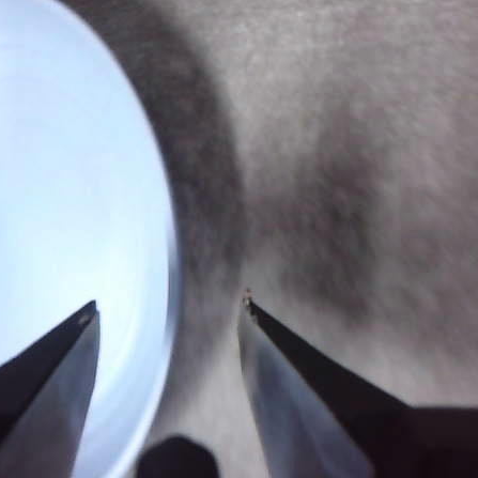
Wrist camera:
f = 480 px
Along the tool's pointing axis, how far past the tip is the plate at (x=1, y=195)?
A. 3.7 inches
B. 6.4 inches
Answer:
A
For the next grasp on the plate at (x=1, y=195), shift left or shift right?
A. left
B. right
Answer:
A
